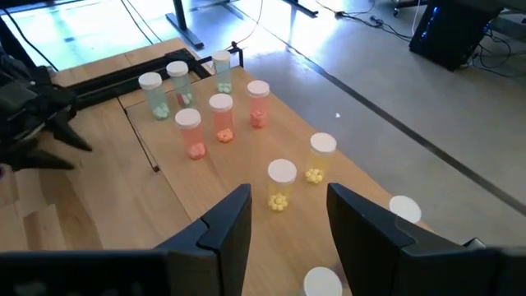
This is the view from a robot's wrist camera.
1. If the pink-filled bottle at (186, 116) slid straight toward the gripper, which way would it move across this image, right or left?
Right
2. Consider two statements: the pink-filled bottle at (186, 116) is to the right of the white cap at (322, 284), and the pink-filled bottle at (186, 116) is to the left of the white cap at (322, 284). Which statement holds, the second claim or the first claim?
The second claim
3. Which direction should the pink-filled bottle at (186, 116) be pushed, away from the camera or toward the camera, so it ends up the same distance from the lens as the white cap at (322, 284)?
Toward the camera
